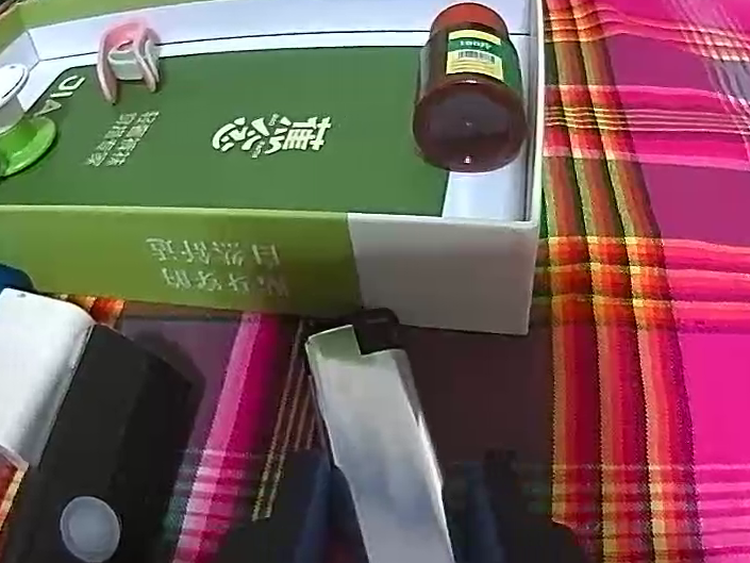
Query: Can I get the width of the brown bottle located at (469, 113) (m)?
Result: 0.027 m
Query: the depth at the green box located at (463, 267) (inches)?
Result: 5.2 in
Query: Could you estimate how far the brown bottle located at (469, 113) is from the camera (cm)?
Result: 16.8 cm
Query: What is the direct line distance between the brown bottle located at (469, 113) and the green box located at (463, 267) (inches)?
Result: 2.2 in
